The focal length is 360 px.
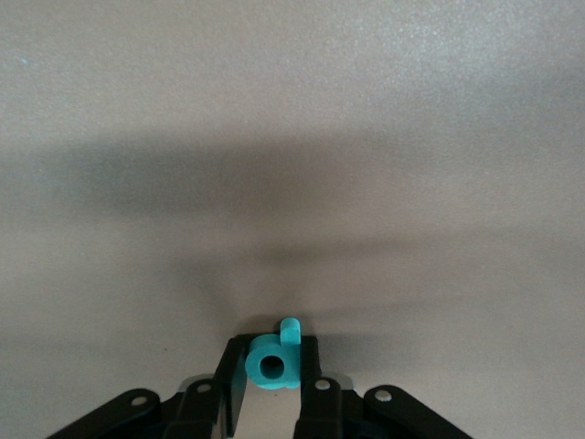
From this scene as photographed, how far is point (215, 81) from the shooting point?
12.4 centimetres

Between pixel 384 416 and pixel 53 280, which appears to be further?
pixel 53 280

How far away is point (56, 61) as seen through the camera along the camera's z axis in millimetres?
123

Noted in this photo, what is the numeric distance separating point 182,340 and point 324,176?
97mm

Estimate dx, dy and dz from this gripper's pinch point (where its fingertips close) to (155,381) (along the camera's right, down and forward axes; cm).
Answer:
(-5.6, 1.2, 0.2)

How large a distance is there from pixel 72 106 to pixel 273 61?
7.5 centimetres

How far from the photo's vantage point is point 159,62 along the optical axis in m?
0.123

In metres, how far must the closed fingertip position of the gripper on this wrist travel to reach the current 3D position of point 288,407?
0.027

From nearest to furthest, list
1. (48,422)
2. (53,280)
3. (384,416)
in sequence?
(384,416) → (53,280) → (48,422)

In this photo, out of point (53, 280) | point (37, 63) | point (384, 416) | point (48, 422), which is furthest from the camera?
point (48, 422)

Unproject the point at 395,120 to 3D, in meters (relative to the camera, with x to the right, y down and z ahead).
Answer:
(0.036, -0.037, 0.126)

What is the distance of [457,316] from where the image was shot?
0.491 feet

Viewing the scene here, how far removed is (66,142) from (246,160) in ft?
0.224

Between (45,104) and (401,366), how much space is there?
179mm

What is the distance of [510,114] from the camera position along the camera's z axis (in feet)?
0.407

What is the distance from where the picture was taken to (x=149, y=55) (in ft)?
0.400

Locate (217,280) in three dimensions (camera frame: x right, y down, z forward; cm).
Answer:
(-3.3, 2.4, 14.8)

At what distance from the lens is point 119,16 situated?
0.388ft

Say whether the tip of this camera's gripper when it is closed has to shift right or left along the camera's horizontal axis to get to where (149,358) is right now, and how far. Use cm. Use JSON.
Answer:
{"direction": "left", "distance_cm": 5.7}

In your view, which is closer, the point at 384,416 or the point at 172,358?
the point at 384,416

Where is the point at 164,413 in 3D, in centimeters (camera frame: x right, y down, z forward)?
(-4.1, 6.0, 11.1)

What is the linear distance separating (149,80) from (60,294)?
0.100m

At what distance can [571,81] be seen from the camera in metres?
0.120

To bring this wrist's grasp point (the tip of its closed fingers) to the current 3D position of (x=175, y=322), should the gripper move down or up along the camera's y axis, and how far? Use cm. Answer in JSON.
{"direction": "up", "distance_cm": 1.9}

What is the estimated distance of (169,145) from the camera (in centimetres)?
13.1

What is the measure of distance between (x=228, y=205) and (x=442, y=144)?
0.083 meters
